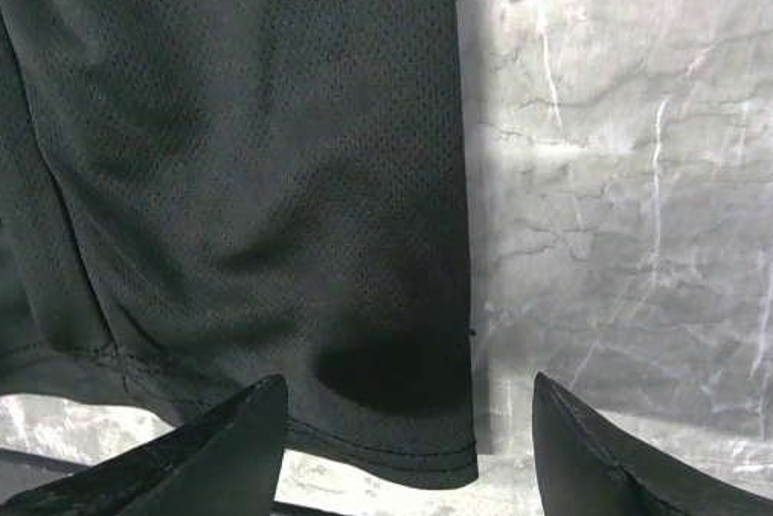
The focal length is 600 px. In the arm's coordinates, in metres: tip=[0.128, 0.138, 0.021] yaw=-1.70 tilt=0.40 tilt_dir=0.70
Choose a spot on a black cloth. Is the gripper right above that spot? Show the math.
Black cloth: pixel (197, 188)
Spot straight below the gripper: (414, 376)
Offset right in the image ≈ -0.053 m
Offset up in the image ≈ 0.045 m
Image right, in the arm's axes = (cos(yaw), sin(yaw)) = (cos(-1.70), sin(-1.70)) = (-0.129, -0.992)
Image up, in the arm's axes = (-sin(yaw), cos(yaw)) = (0.992, -0.129)
Move = offset right · image right + offset up · image up = -0.053 · (-0.129, -0.992) + 0.045 · (0.992, -0.129) = (0.051, 0.047) m
New position = tip + move = (0.128, 0.138) + (0.051, 0.047) = (0.179, 0.185) m
Distance to move = √(0.051² + 0.047²) = 0.069 m
Lined up (within 0.02 m)? 0.069 ≥ 0.02, so no
